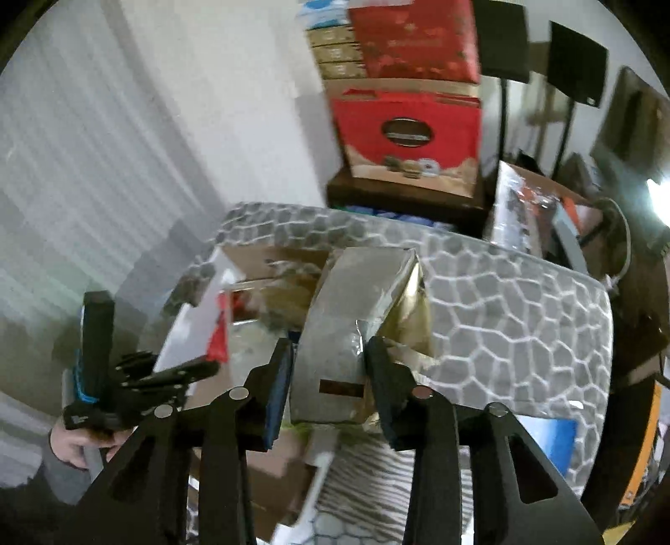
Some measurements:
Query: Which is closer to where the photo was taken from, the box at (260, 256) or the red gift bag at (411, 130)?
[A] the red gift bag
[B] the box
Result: B
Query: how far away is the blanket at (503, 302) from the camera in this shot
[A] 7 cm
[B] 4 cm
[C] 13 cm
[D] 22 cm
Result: D
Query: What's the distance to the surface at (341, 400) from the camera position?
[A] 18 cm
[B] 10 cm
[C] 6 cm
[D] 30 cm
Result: B
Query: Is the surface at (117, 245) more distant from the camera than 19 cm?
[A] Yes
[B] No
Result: A
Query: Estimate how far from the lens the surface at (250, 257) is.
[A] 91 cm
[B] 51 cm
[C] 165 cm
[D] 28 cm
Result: D
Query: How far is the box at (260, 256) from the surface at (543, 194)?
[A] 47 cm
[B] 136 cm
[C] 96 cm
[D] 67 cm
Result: D
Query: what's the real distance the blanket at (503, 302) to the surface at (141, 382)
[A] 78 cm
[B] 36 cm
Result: B
